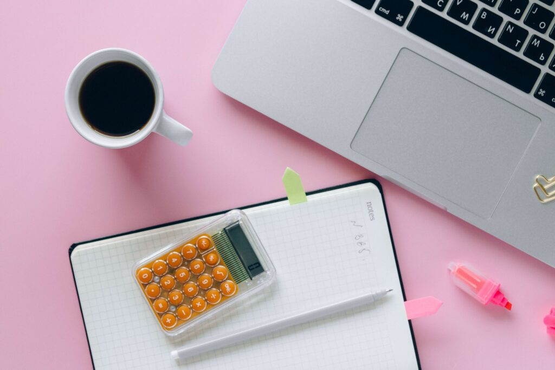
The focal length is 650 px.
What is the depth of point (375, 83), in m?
0.430
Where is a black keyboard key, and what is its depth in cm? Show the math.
Position in the image: (473, 49)
Edge pixels: (412, 17), (534, 82)
Apparent size = √((534 − 412)² + (82 − 17)²) = 138 px
True size ≈ 8.9 cm
Distance = focal length × true size ÷ apparent size = 650 × 8.9 ÷ 138 = 41.9 cm
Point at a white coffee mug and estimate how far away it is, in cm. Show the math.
Position in the image: (152, 124)
Edge pixels: (71, 73), (187, 141)
Apparent size = √((187 − 71)² + (141 − 73)²) = 134 px
True size ≈ 8.3 cm
Distance = focal length × true size ÷ apparent size = 650 × 8.3 ÷ 134 = 40.3 cm
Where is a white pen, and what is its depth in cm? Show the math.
Position in the image: (277, 325)
Edge pixels: (172, 357), (391, 291)
Apparent size = √((391 − 172)² + (357 − 291)²) = 229 px
True size ≈ 15.8 cm
Distance = focal length × true size ÷ apparent size = 650 × 15.8 ÷ 229 = 44.8 cm
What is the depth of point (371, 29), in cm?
42.3
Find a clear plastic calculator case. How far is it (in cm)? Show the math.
Position in the image: (204, 273)
Edge pixels: (148, 304), (260, 243)
Apparent size = √((260 − 148)² + (304 − 243)²) = 128 px
True size ≈ 8.8 cm
Distance = focal length × true size ÷ apparent size = 650 × 8.8 ÷ 128 = 44.7 cm
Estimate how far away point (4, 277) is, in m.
0.468
